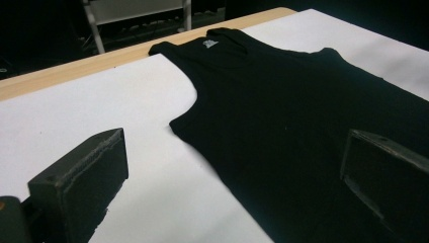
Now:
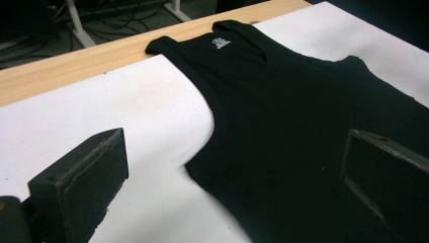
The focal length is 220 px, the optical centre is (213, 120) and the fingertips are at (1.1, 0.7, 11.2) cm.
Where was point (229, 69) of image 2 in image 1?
[214, 61]
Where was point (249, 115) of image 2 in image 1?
[227, 92]
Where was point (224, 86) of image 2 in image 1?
[208, 73]
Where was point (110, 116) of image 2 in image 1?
[116, 95]
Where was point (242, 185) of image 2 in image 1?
[215, 138]
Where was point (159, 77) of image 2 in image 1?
[156, 68]
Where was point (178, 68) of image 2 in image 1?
[173, 62]
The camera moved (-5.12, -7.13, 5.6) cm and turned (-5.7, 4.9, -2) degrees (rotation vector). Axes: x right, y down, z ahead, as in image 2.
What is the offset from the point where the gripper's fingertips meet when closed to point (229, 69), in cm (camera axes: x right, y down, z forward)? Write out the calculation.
In image 1: (214, 61)
Lens distortion: small
Corrected for the turn = (214, 61) rotated by (5.7, -4.9, 2) degrees = (197, 36)
Parallax in y = 36 - 69 = -33 px
Pixels from centre = 36 - 120 = -84 px
Depth = (focal length × move down - pixels from centre × move ahead) / parallax = (220 × (-7.13) - (-84) × 5.6) / (-33) = (-1568.6 - (-470.4)) / (-33) = -1098.2 / (-33) = 33.3 cm
Right of the camera = (x - centre x) × depth / focal length = (229 - 213) × 33.3 / 220 = 2.4 cm
Down from the camera = (y - centre y) × depth / focal length = (69 - 120) × 33.3 / 220 = -7.7 cm
Offset = (right, down, depth) - fingertips = (2.4, -7.7, 33.3) - (1.1, 0.7, 11.2) = (1.3, -8.4, 22.1) cm
Would closing now pinch that exact spot? no
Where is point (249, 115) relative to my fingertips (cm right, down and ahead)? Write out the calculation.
In image 1: (227, 92)
Lens distortion: small
Corrected for the turn = (227, 92) rotated by (5.7, -4.9, 2) degrees = (210, 70)
Parallax in y = 70 - 115 = -45 px
Pixels from centre = 70 - 120 = -50 px
Depth = (focal length × move down - pixels from centre × move ahead) / parallax = (220 × (-7.13) - (-50) × 5.6) / (-45) = (-1568.6 - (-280)) / (-45) = -1288.6 / (-45) = 28.6 cm
Right of the camera = (x - centre x) × depth / focal length = (249 - 213) × 28.6 / 220 = 4.7 cm
Down from the camera = (y - centre y) × depth / focal length = (115 - 120) × 28.6 / 220 = -0.7 cm
Offset = (right, down, depth) - fingertips = (4.7, -0.7, 28.6) - (1.1, 0.7, 11.2) = (3.6, -1.4, 17.4) cm
Would closing now pinch that exact spot? no
